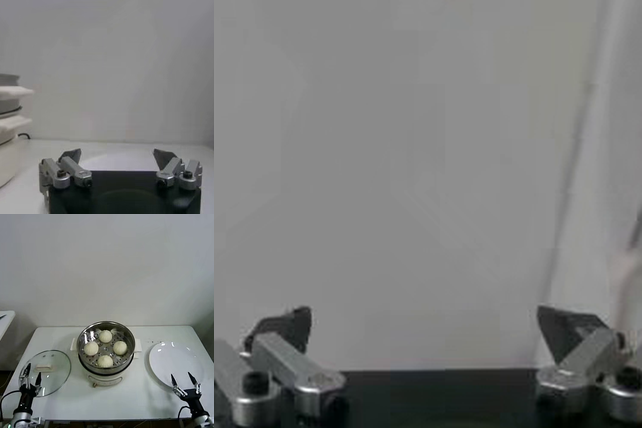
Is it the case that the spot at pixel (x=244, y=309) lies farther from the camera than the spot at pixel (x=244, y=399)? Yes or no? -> yes
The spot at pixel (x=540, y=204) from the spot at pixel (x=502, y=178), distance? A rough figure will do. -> My estimate is 5 cm.
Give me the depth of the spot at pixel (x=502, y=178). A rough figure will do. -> Looks like 65 cm.
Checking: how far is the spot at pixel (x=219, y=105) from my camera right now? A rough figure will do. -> Depth: 62 cm.
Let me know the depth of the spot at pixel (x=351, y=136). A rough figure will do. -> I'd estimate 64 cm.
